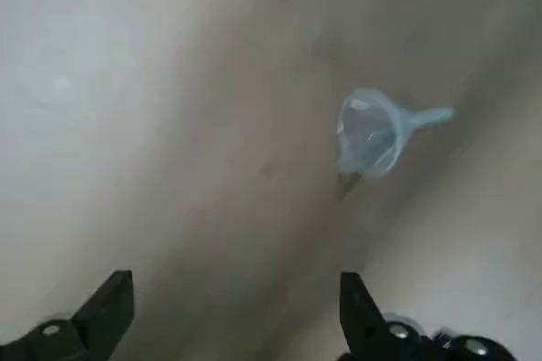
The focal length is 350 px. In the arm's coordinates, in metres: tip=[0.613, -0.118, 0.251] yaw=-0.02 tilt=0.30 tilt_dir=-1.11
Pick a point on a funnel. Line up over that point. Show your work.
Funnel: at (374, 130)
Spot straight below the gripper: (221, 123)
Gap right in the image ≈ 0.177 m
Gap up in the image ≈ -0.017 m
Image right, in the arm's axes = (cos(yaw), sin(yaw)) = (cos(-0.02), sin(-0.02)) = (1.000, -0.020)
Image up, in the arm's axes = (-sin(yaw), cos(yaw)) = (0.020, 1.000)
Move = gap right * image right + gap up * image up = 0.177 * (1.000, -0.020) + (-0.017) * (0.020, 1.000) = (0.177, -0.021) m
New position = tip + move = (0.613, -0.118) + (0.177, -0.021) = (0.790, -0.139) m
Distance to move = sqrt(0.177^2 + (-0.021)^2) = 0.178 m
Lined up before moving (within 0.02 m)? 0.178 >= 0.02, so no
